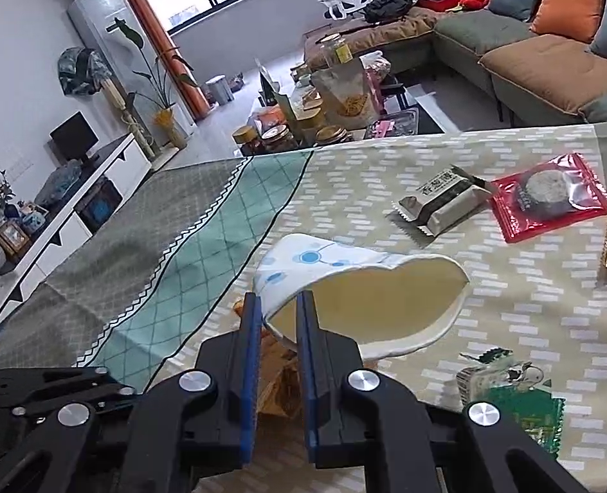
Estimate how far pixel x=296, y=164 lies from pixel x=261, y=190 in the physical scene. Give it in centimetres. No need to be exact. Number only.
4
Estimate how far pixel x=390, y=9 lies from pixel x=543, y=38 in the physical scene. Give it in centimetres. No need to be exact. Number only.
135
Estimate how far pixel x=431, y=267 lies from pixel x=325, y=395 in the physical scene. Give it in centimetres. No need to be exact. Number only.
9
